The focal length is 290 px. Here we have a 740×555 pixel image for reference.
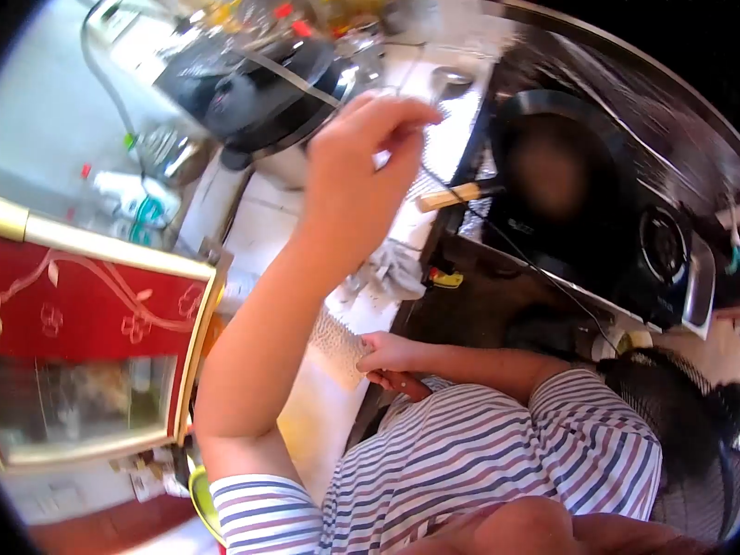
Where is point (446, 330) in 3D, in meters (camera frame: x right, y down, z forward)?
(0.367, 0.256, 1.319)

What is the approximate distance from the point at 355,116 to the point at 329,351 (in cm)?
37.9

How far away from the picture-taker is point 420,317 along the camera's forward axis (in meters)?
1.334

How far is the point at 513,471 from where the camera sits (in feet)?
0.527

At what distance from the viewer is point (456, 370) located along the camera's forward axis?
374mm

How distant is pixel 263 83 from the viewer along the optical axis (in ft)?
1.190

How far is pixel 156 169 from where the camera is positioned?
0.472 m

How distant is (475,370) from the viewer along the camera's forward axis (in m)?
0.363

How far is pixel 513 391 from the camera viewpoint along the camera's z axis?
317 millimetres

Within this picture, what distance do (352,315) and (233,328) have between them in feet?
1.162

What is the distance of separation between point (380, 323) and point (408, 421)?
0.776ft

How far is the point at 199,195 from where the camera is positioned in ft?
1.898

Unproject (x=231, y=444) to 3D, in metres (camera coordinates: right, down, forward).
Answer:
(-0.124, 0.146, 0.197)

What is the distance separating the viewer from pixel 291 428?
0.517 meters

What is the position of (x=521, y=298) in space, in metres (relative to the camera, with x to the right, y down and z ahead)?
(0.689, 0.097, 1.167)

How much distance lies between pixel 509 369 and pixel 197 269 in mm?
522
